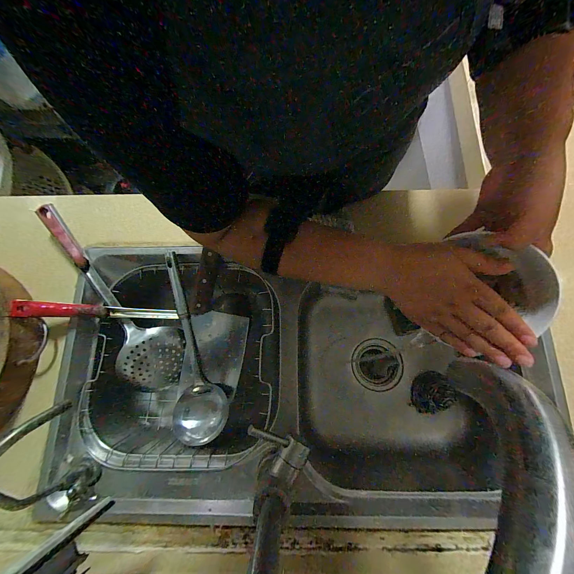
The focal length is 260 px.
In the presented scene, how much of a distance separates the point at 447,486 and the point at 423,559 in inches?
5.96

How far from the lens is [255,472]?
0.38m

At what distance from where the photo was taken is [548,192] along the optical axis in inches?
10.19

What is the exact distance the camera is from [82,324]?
42.9cm

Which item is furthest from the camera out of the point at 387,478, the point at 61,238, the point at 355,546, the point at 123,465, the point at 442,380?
the point at 442,380

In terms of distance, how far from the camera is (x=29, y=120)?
676 mm

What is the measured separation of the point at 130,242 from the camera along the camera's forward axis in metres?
0.46

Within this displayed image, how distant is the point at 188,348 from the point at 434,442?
48.4 centimetres

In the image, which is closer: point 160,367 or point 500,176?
point 500,176

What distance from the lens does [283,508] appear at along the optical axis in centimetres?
35.9

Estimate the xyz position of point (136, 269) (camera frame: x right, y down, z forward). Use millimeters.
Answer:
(-262, -30, 460)

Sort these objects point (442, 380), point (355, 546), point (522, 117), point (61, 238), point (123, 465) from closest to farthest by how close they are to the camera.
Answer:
point (522, 117) → point (355, 546) → point (123, 465) → point (61, 238) → point (442, 380)

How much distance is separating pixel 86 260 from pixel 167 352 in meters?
0.20

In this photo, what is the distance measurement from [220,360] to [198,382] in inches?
2.13

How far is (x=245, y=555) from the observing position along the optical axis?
336mm

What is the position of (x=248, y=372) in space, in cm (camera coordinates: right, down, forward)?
(-6.7, 15.0, 46.6)

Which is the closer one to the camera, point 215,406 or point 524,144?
point 524,144

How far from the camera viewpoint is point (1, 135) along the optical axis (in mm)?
692

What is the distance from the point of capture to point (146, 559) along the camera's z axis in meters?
0.33

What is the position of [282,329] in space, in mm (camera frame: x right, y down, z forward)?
(-7, 72, 442)

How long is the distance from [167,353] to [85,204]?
289mm

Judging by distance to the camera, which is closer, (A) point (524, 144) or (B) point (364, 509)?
(A) point (524, 144)

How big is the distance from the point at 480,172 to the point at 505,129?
0.24 metres
